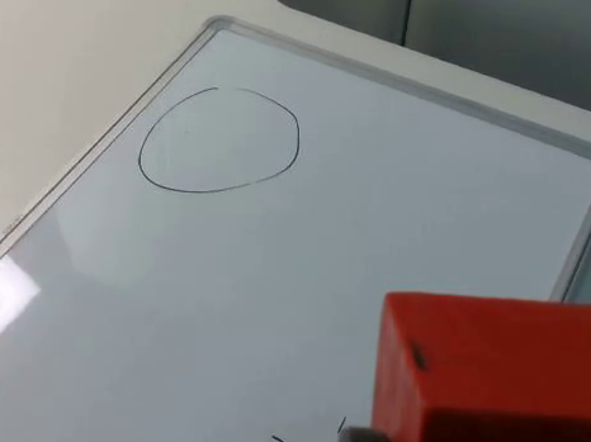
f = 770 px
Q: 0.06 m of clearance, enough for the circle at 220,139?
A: no
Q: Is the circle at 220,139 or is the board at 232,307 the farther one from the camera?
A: circle
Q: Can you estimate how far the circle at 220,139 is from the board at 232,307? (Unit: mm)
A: 167
